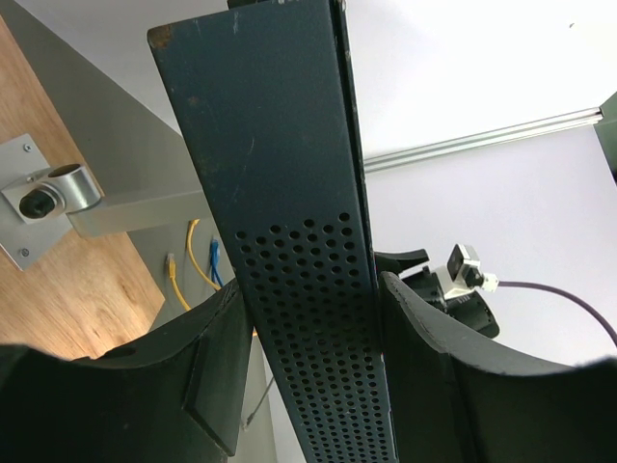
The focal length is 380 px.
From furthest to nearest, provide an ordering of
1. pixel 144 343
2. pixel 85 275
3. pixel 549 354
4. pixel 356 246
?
pixel 549 354 > pixel 85 275 > pixel 356 246 > pixel 144 343

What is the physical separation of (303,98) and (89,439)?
0.077m

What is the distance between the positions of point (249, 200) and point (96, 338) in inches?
15.38

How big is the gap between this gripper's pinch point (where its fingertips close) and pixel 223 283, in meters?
0.639

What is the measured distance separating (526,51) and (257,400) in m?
0.891

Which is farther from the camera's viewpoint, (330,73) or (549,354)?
(549,354)

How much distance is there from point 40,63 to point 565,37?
771 mm

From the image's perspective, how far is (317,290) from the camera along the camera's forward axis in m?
0.122

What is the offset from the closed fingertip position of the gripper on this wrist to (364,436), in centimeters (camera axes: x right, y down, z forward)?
(2.2, 7.1, 1.5)

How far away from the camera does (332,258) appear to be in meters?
0.116

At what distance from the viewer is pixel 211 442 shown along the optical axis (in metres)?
0.082

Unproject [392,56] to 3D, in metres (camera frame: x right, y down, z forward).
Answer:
(0.129, -0.286, 0.610)

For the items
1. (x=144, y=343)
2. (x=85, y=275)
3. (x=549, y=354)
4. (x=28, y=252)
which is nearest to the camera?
(x=144, y=343)

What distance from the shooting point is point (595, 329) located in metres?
0.897

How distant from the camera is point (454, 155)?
99.8 cm

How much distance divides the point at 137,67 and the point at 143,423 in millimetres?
587

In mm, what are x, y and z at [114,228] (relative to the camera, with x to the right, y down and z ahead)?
(-186, -4, 350)

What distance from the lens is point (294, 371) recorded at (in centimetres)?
14.2

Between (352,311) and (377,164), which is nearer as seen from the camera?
(352,311)

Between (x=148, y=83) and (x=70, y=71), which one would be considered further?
(x=148, y=83)

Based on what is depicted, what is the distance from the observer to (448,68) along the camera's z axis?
666 mm

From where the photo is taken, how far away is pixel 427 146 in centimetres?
98.4

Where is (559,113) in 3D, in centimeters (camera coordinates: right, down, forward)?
(60.3, -29.1, 91.2)

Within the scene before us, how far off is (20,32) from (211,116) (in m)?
0.452

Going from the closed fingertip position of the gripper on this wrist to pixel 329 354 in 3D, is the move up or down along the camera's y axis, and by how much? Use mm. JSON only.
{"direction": "down", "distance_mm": 25}

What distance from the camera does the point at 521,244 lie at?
3.112 ft

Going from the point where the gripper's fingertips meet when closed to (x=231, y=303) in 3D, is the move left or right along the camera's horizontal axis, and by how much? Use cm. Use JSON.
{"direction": "left", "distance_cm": 2.5}
